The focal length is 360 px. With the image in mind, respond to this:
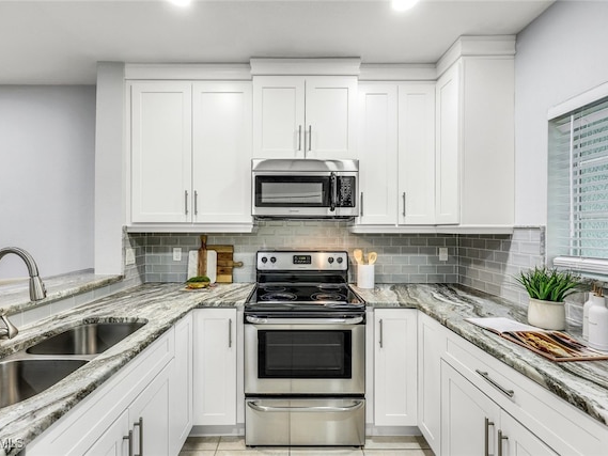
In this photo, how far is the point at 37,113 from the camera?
9.47ft

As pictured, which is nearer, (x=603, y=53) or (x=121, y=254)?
(x=603, y=53)

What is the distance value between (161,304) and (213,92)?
1.49 m

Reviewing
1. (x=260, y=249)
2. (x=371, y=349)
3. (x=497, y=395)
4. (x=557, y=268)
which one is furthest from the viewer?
(x=260, y=249)

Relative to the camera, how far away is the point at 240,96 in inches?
99.2

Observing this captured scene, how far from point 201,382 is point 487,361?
63.7 inches

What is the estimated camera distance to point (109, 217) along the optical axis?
2475mm

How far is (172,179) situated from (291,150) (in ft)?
2.84

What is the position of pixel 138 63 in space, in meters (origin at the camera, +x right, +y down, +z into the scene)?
(-1.17, -1.16, 2.48)

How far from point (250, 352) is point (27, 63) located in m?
2.57

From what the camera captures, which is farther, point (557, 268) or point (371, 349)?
point (371, 349)

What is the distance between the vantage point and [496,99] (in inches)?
88.9

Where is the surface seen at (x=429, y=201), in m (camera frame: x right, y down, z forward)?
(0.88, -0.19, 2.56)

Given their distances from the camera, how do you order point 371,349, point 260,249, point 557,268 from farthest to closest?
1. point 260,249
2. point 371,349
3. point 557,268

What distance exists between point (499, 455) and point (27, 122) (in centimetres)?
379

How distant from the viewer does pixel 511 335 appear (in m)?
1.48

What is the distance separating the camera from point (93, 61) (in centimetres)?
247

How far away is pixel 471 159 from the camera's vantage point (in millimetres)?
2259

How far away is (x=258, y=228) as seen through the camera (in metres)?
2.85

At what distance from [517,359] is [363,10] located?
1.79 m

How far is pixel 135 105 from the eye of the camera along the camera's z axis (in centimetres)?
249

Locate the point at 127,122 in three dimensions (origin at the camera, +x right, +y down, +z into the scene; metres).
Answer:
(-1.25, -0.75, 2.49)
